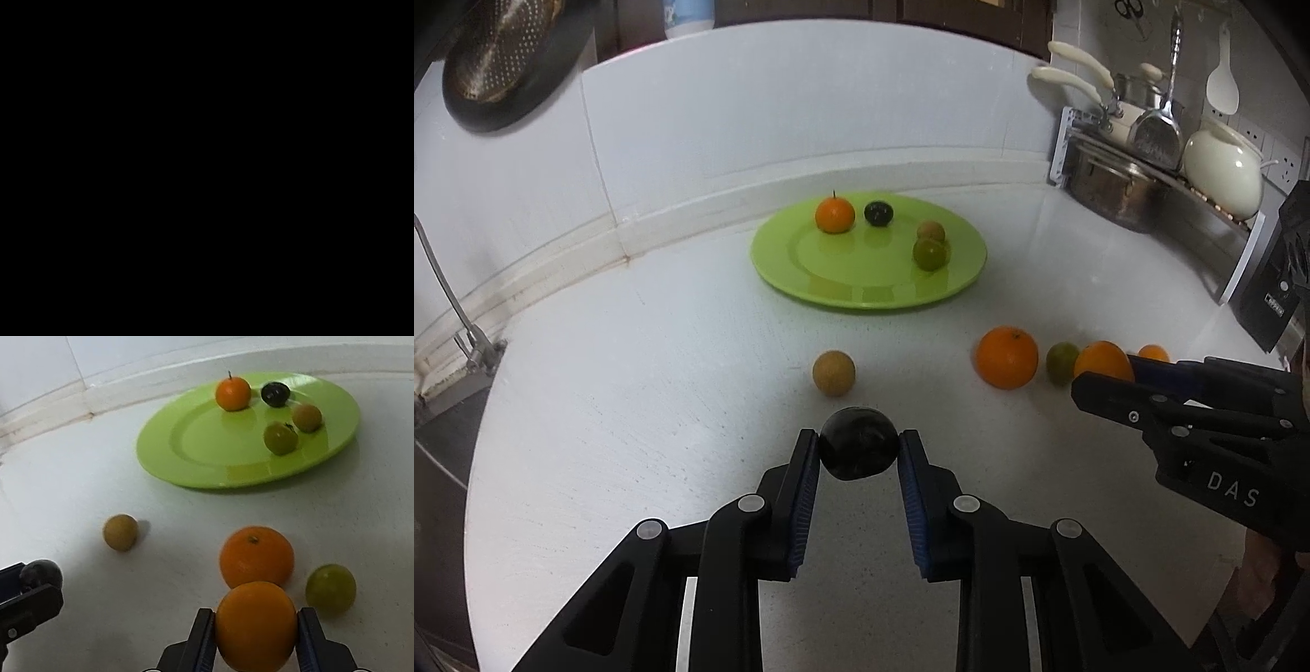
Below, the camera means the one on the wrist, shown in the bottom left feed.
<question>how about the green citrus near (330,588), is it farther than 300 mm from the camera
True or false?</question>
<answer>false</answer>
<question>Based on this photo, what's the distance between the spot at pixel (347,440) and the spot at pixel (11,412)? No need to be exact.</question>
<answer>roughly 564 mm</answer>
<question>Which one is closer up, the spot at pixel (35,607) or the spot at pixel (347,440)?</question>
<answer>the spot at pixel (35,607)</answer>
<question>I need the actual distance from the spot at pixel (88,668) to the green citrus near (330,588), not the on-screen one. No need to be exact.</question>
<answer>roughly 148 mm</answer>
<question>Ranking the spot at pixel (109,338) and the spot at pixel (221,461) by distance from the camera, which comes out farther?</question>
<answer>the spot at pixel (109,338)</answer>
